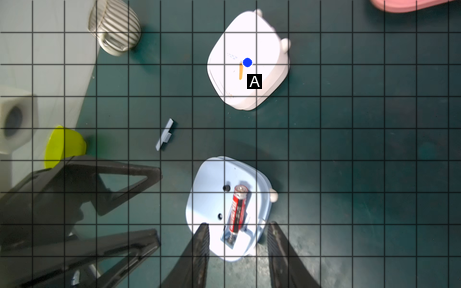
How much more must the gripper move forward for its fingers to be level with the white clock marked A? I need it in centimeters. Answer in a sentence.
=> I'd say 15.3 centimetres.
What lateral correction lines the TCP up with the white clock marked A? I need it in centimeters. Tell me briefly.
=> About 1.4 centimetres to the right.
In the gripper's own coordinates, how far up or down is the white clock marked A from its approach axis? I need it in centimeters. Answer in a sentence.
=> That's 8.0 centimetres up, gripper frame.
